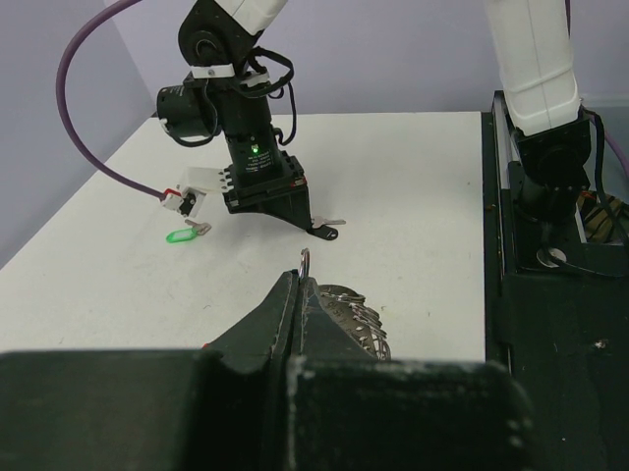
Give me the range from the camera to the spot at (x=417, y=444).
around 0.029 m

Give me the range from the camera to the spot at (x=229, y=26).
around 0.335 m

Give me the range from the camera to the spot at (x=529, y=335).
around 0.386 m

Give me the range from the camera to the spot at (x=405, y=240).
around 0.496 m

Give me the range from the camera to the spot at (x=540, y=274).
around 0.429 m

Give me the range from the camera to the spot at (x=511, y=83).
around 0.355 m

